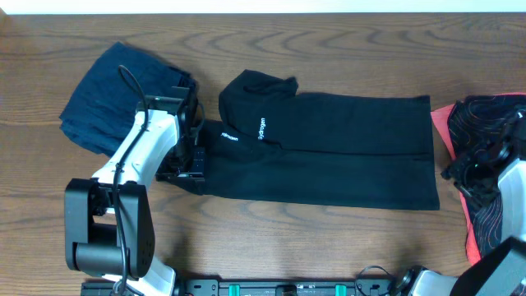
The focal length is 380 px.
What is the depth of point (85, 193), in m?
0.446
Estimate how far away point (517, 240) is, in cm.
42.3
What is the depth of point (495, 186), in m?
0.654
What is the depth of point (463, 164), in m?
0.748
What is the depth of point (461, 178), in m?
0.742
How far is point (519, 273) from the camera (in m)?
0.415
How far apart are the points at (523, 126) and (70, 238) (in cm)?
71.5
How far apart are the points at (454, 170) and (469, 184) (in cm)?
3.9
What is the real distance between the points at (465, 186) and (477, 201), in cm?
3.7
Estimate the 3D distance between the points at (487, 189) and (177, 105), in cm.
57.5
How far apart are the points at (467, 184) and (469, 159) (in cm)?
5.5
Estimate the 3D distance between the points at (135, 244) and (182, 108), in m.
0.259
